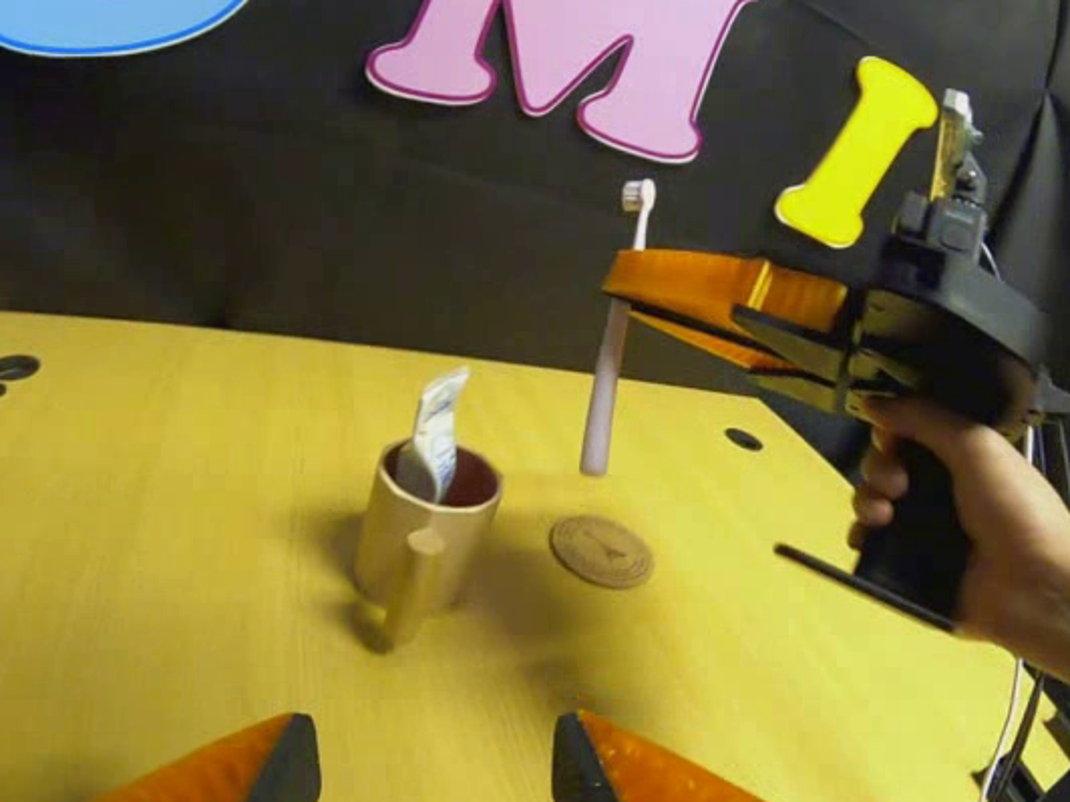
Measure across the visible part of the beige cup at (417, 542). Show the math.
Actual size ≈ 7.5 cm
Edges: (360, 529), (475, 557)
Apparent size = √((475 - 360)² + (557 - 529)²) = 118 px
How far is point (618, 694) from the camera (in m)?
0.386
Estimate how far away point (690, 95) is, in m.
0.535
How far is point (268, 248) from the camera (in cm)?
61.5
